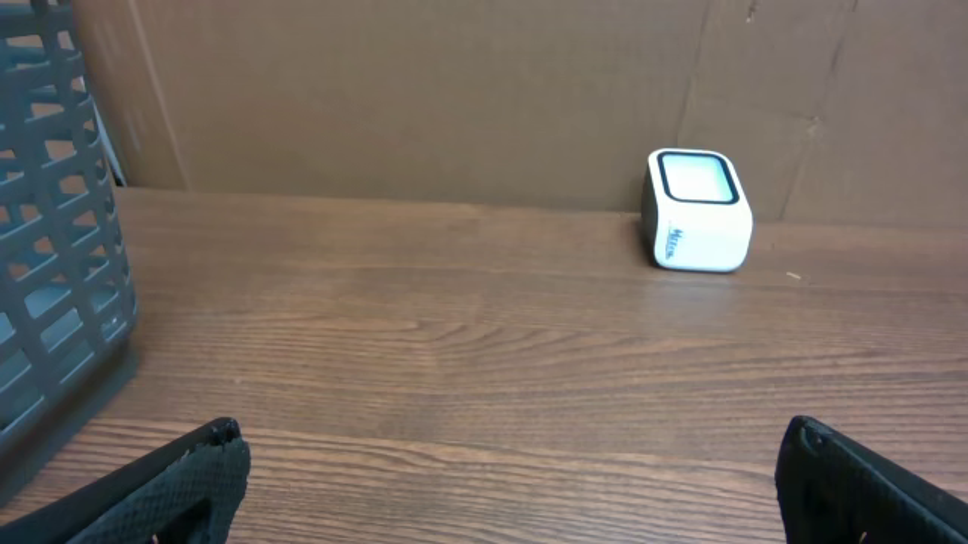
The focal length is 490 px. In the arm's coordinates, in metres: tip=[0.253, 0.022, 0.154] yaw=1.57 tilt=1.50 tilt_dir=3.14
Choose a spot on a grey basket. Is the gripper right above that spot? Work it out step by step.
Grey basket: at (65, 274)
Where the gripper would land: below the image
Error right in the image ≈ -0.228 m
Error up in the image ≈ 0.166 m
Image right, in the arm's axes = (cos(yaw), sin(yaw)) = (cos(1.57), sin(1.57)) = (0.001, 1.000)
Image up, in the arm's axes = (-sin(yaw), cos(yaw)) = (-1.000, 0.001)
Move = error right × image right + error up × image up = -0.228 × (0.001, 1.000) + 0.166 × (-1.000, 0.001) = (-0.166, -0.228) m
Goal = tip + move = (0.253, 0.022) + (-0.166, -0.228) = (0.087, -0.206) m
Distance to move = √((-0.166)² + (-0.228)²) = 0.282 m
Lined up (within 0.02 m)? 0.282 ≥ 0.02, so no
